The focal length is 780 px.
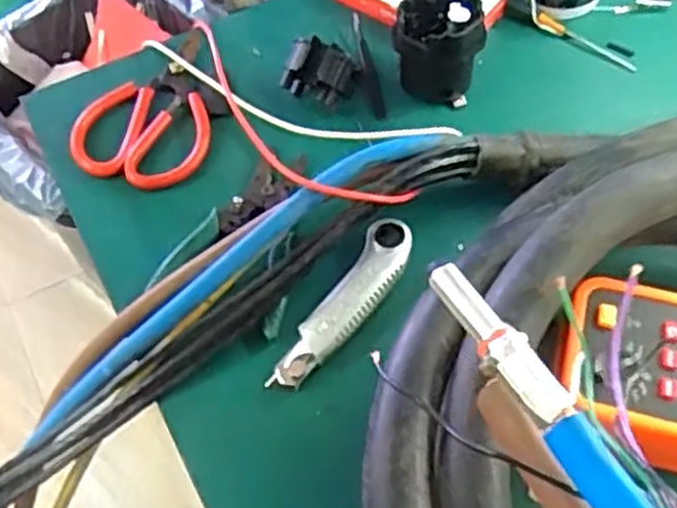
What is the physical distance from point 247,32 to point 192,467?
1.359 feet

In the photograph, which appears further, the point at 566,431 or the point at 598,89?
the point at 598,89

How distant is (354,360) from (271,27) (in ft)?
1.134

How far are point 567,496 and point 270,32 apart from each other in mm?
559

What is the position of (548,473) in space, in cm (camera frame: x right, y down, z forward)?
(7.2, 7.6, 27.6)

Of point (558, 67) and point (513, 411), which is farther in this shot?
point (558, 67)

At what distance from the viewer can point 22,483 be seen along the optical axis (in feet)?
1.826

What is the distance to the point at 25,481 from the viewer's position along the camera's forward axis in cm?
55.5

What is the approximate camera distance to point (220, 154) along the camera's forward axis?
661 millimetres

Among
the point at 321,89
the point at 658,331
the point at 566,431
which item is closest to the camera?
the point at 566,431

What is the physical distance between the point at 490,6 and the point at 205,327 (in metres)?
0.414

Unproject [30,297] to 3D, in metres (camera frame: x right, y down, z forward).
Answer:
(-0.643, 0.091, 1.611)

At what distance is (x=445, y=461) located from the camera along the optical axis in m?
0.435

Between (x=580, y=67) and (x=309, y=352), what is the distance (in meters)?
0.385

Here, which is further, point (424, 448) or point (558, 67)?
point (558, 67)

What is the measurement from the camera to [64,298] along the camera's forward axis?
161.2 centimetres

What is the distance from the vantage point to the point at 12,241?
5.408ft

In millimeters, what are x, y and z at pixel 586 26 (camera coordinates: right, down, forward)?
(235, -217, 747)

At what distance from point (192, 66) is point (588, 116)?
0.362 m

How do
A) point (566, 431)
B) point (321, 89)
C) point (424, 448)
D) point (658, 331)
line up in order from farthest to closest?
point (321, 89) > point (658, 331) > point (424, 448) > point (566, 431)

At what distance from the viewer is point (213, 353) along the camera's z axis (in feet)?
1.820

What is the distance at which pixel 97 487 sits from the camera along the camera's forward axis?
1.384 meters

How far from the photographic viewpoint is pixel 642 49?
2.423 feet
